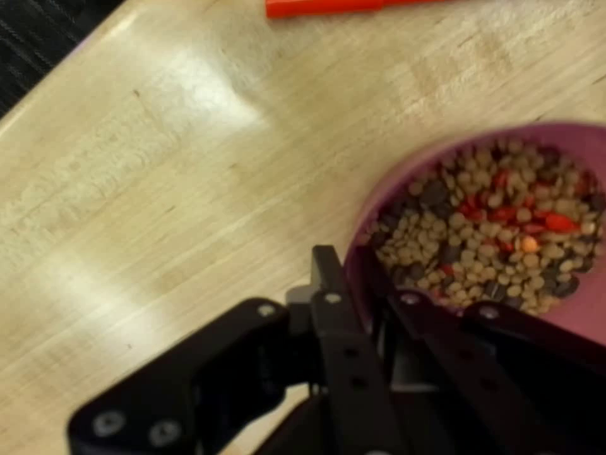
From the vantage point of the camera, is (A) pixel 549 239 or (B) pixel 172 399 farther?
(A) pixel 549 239

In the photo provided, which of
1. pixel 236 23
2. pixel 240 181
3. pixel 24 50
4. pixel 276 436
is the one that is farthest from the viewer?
pixel 24 50

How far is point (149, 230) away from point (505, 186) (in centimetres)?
14.9

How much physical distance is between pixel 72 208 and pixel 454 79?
0.164m

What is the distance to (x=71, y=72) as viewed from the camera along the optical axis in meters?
0.173

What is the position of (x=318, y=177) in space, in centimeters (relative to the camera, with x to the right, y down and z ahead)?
(0.6, -2.1, 19.1)

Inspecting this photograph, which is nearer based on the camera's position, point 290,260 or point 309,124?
point 309,124

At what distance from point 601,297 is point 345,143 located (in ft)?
0.432

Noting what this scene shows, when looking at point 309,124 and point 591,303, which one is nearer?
point 309,124

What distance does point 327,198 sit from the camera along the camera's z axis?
195 millimetres

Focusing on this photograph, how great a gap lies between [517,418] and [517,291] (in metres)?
0.142

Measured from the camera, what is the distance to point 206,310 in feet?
0.710

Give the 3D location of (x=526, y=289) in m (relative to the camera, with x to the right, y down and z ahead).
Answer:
(0.096, 0.027, 0.209)

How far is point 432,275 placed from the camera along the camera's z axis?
20.7 centimetres

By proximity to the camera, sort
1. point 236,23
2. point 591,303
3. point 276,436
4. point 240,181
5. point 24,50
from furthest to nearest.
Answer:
point 24,50, point 591,303, point 240,181, point 236,23, point 276,436

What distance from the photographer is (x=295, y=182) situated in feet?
0.630

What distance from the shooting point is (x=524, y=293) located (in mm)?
210

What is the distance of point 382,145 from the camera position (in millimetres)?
186

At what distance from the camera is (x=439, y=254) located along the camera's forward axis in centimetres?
20.4

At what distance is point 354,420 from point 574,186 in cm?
16.0

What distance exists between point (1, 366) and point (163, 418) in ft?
0.655

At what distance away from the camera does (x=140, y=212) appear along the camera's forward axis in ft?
0.644

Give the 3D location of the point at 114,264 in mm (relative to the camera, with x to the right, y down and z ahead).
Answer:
(-86, 17, 206)
